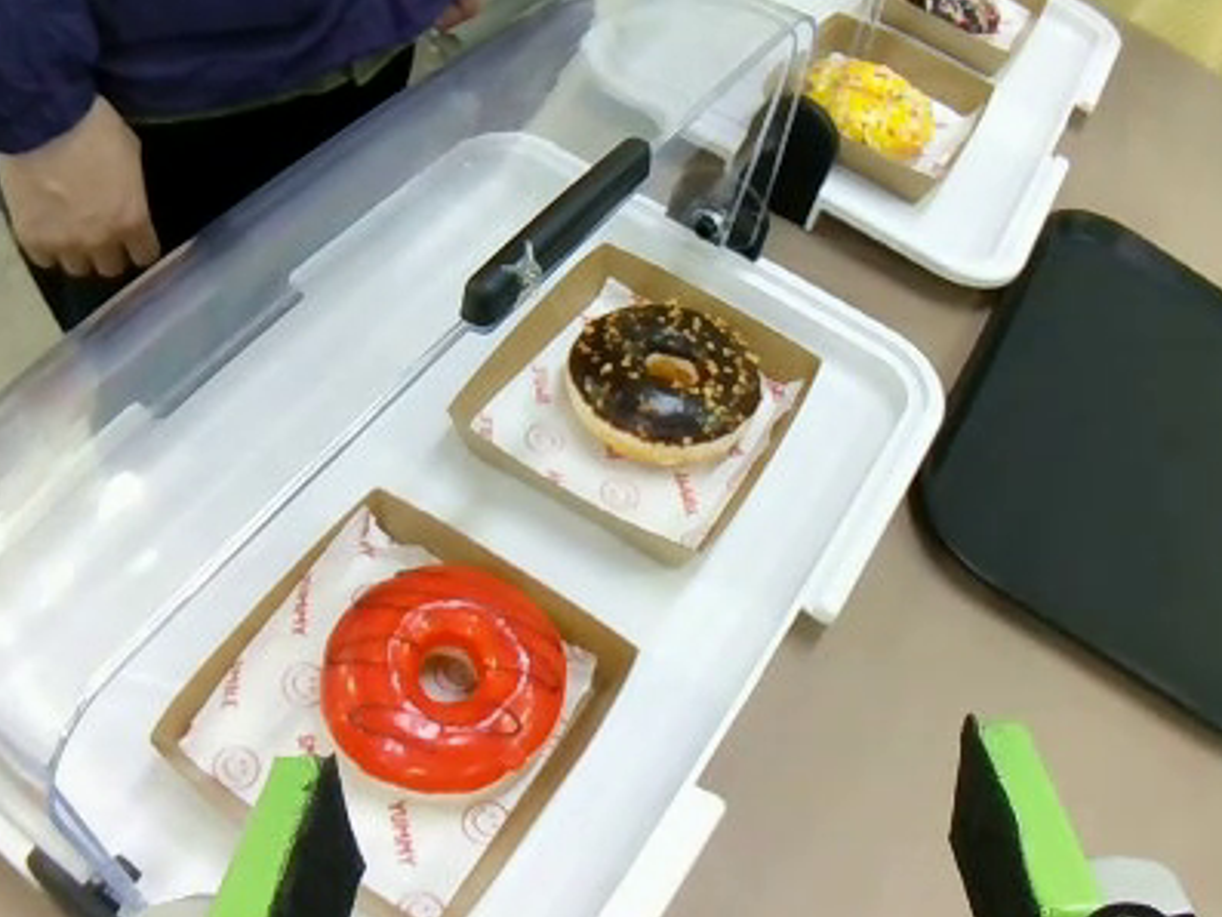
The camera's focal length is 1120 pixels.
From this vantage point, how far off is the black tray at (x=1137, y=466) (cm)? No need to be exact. 59 cm
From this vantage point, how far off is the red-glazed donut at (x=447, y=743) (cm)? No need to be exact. 39 cm
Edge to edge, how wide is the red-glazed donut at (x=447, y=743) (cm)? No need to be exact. 9 cm
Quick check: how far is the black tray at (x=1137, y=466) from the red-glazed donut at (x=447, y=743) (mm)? 428 mm
